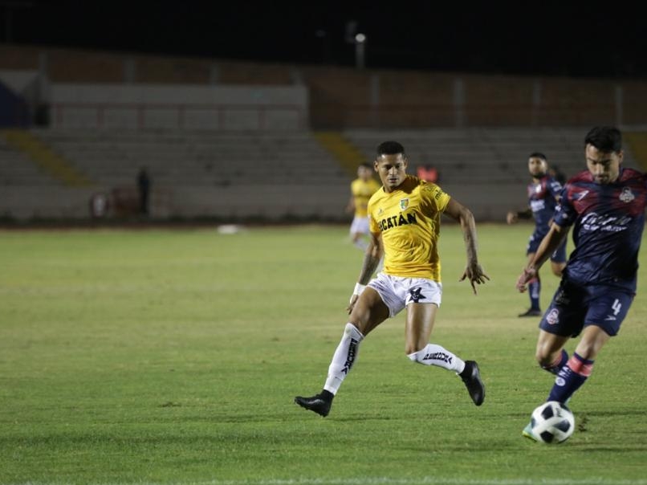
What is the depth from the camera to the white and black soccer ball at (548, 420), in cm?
1563.3
